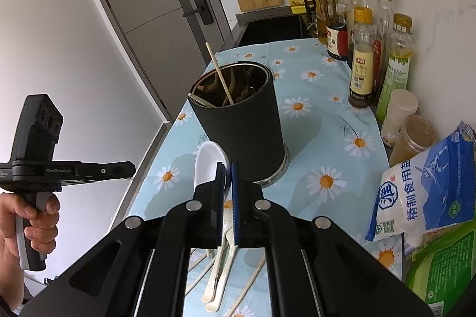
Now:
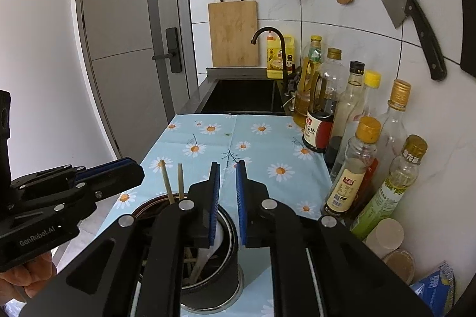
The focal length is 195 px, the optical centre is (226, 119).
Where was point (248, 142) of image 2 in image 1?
[281, 59]
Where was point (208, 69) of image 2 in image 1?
[237, 15]
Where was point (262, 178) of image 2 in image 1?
[296, 81]
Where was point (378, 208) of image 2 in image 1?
[390, 80]
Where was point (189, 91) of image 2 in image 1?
[223, 36]
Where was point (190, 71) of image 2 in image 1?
[221, 20]
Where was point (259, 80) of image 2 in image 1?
[285, 16]
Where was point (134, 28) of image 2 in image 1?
out of view
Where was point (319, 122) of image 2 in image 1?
[337, 32]
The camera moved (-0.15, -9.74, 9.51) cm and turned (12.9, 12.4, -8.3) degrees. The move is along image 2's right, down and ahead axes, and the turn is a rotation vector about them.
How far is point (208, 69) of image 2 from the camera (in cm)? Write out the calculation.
Match in image 1: (237, 15)
Lens distortion: too large to triangulate
Depth by eye ≈ 109.2 cm
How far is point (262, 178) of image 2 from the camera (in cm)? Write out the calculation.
Match in image 1: (296, 81)
Lens distortion: too large to triangulate
Depth by eye ≈ 40.6 cm
